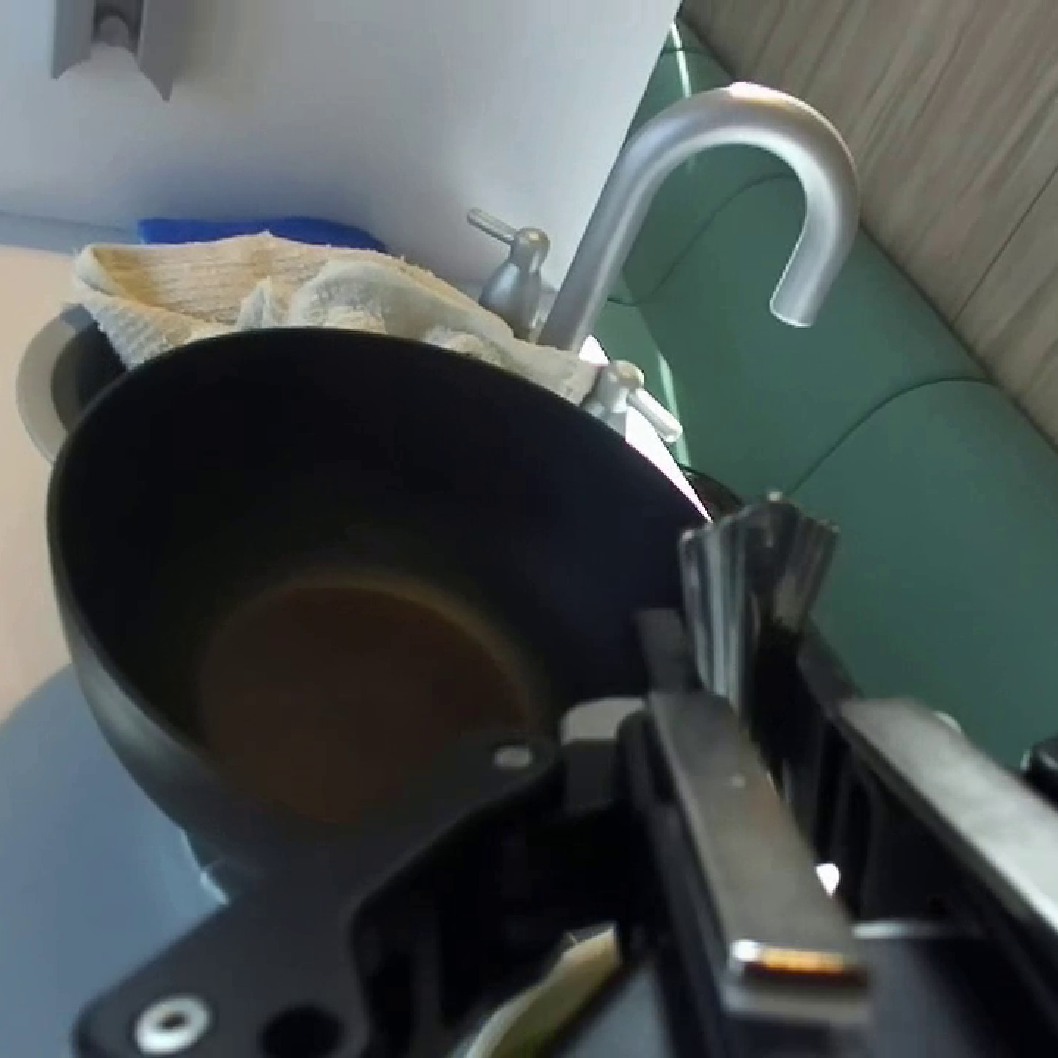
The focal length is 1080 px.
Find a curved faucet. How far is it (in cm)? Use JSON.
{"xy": [751, 115], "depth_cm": 38.2}
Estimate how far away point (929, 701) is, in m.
1.521
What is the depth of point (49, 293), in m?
0.426
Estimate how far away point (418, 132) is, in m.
0.495
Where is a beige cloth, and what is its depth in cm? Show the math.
Pixel: (169, 296)
Edges: (76, 289), (505, 325)
Apparent size = sqrt((505 - 76)**2 + (325 - 289)**2) = 431 px
True size ~ 16.5 cm
Distance from the camera = focal length * true size / apparent size = 1080 * 16.5 / 431 = 41.3 cm
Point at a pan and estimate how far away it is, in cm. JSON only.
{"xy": [366, 534], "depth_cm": 31.5}
